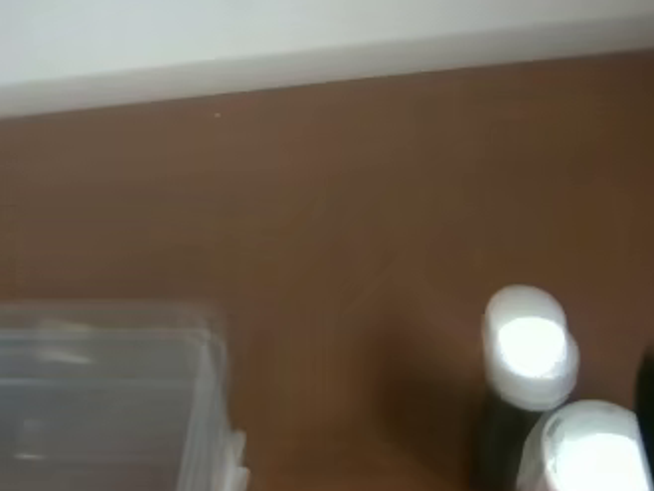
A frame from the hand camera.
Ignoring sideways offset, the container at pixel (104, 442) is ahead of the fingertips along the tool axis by 0.185 metres.
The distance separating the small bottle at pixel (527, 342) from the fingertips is 0.174 metres.
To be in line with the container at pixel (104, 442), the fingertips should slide 0.094 metres left.
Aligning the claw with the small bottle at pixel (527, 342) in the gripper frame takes 0.093 metres right and 0.089 metres down.
